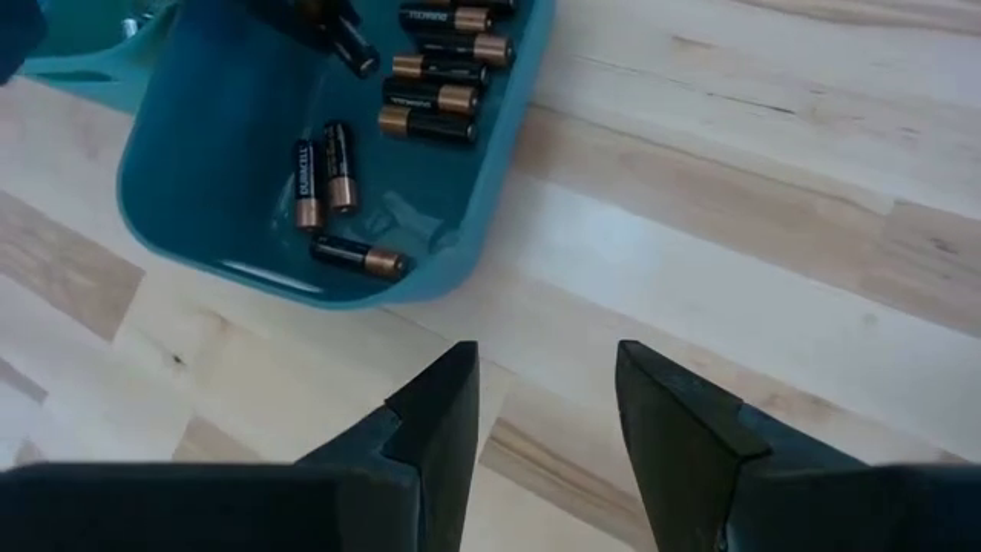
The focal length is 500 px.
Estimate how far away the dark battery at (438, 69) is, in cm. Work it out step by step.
Real size ≈ 5.0 cm
Edge pixels: (392, 65), (488, 75)
Size in the image = √((488 − 392)² + (75 − 65)²) = 97 px
Depth = focal length × real size / size in the image = 500 × 5.0 / 97 = 25.8 cm
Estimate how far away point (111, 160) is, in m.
0.312
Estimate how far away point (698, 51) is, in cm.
22.9
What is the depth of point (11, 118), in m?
0.343
